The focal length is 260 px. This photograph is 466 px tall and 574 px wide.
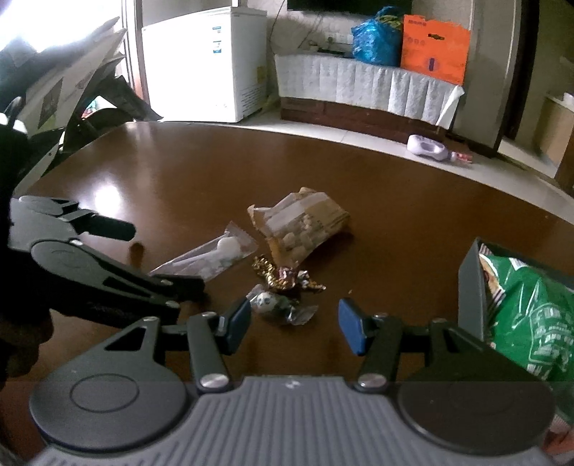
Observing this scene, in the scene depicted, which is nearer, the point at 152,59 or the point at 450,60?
the point at 450,60

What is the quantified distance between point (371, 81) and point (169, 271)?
5.352 ft

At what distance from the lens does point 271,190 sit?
0.979 feet

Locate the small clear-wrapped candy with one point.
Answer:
(278,304)

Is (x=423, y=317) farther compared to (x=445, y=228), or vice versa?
(x=445, y=228)

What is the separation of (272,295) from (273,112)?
2048mm

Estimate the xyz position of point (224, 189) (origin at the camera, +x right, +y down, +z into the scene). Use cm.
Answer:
(-7.8, -5.6, 30.3)

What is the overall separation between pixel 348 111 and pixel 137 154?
151.2cm

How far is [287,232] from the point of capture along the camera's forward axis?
0.202 m

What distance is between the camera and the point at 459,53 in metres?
1.002

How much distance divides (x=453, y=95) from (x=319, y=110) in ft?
2.925

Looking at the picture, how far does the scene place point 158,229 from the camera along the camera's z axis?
252 mm

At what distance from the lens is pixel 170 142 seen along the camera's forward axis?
42.3 cm

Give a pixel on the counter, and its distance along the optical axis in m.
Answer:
(215, 172), 0.333 m

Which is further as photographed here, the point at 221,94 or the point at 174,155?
the point at 221,94

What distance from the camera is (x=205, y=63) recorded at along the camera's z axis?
4.780 ft

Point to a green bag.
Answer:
(531, 308)

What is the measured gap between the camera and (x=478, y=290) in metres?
0.150

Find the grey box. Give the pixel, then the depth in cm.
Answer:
(470, 290), 16.6 cm

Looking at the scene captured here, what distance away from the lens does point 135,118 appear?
104.0 centimetres

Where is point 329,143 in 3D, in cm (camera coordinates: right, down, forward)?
(6.0, -14.8, 40.1)
